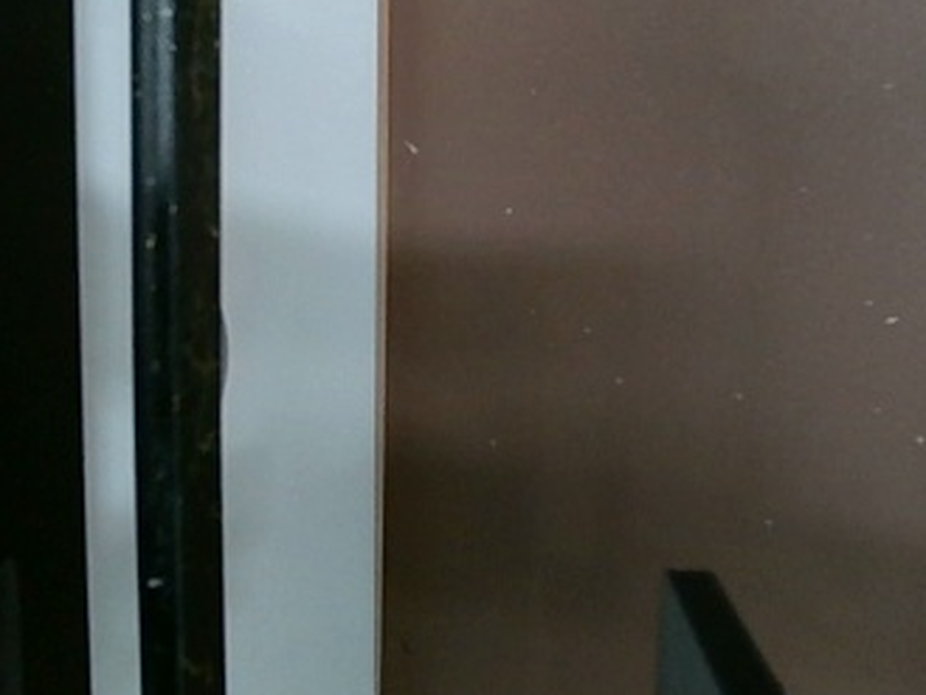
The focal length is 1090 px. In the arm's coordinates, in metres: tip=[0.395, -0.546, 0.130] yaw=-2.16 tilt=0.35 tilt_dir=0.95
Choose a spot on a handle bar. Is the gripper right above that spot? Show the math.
Handle bar: pixel (173, 378)
Spot straight below the gripper: (549, 411)
Error right in the picture ≈ -0.013 m
Error up in the picture ≈ 0.043 m
Picture right, in the arm's axes = (cos(yaw), sin(yaw)) = (cos(-2.16), sin(-2.16)) = (-0.556, -0.831)
Picture up, in the arm's axes = (-sin(yaw), cos(yaw)) = (0.831, -0.556)
Move = error right * picture right + error up * picture up = -0.013 * (-0.556, -0.831) + 0.043 * (0.831, -0.556) = (0.043, -0.013) m
Target = tip + move = (0.395, -0.546) + (0.043, -0.013) = (0.438, -0.559) m
Length of the move = sqrt(0.043^2 + (-0.013)^2) = 0.045 m
Lined up (within 0.02 m)? 0.045 >= 0.02, so no
